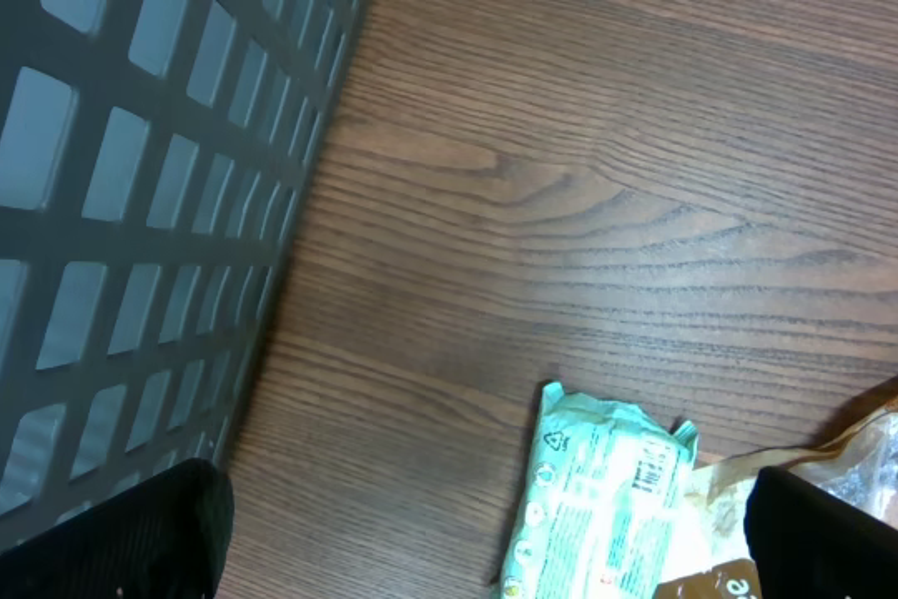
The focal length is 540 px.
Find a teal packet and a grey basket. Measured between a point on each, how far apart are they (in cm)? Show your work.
Teal packet: at (609, 466), depth ≈ 25.7 cm
Grey basket: at (140, 108), depth ≈ 13.0 cm
Offset in the image plane ≈ 19.1 cm
Depth offset = 25.7 - 13.0 = 12.7 cm
Total distance = √(offset in the image plane² + depth offset²) = √(19.1² + 12.7²) = 22.9 cm
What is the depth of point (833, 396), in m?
0.272
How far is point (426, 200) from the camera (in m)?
0.284
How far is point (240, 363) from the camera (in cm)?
26.1
